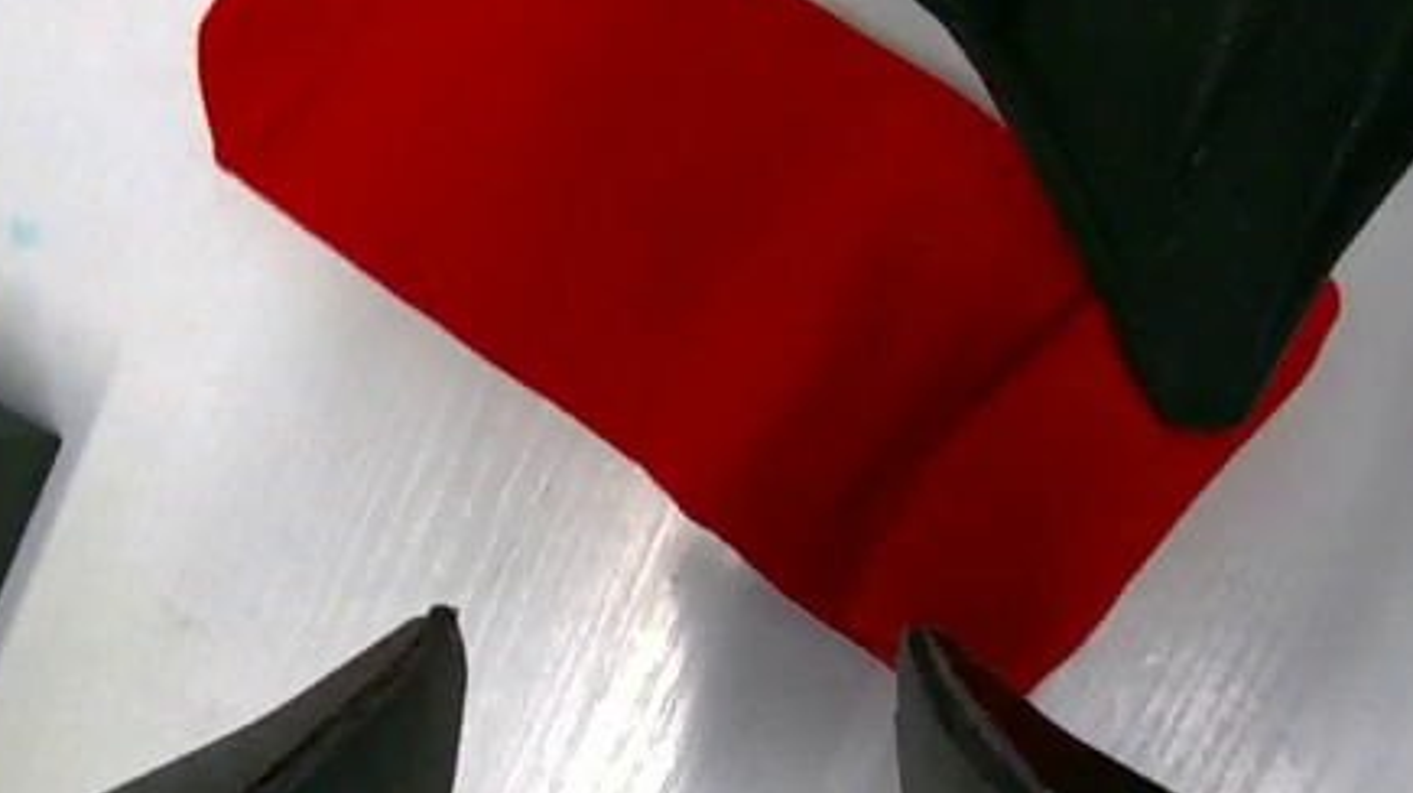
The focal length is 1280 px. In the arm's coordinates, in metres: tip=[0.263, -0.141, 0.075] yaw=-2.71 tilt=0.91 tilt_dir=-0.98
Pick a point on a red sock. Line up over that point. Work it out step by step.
Red sock: at (742, 238)
Spot straight below the gripper: (772, 610)
Gap right in the image ~ -0.005 m
Gap up in the image ~ 0.062 m
Image right, in the arm's axes = (cos(yaw), sin(yaw)) = (cos(-2.71), sin(-2.71)) = (-0.908, -0.418)
Image up, in the arm's axes = (-sin(yaw), cos(yaw)) = (0.418, -0.908)
Move = gap right * image right + gap up * image up = -0.005 * (-0.908, -0.418) + 0.062 * (0.418, -0.908) = (0.030, -0.054) m
New position = tip + move = (0.263, -0.141) + (0.030, -0.054) = (0.293, -0.195) m
Length of the move = sqrt(0.030**2 + (-0.054)**2) = 0.062 m
Lined up before the move (within 0.02 m)? 0.062 >= 0.02, so no
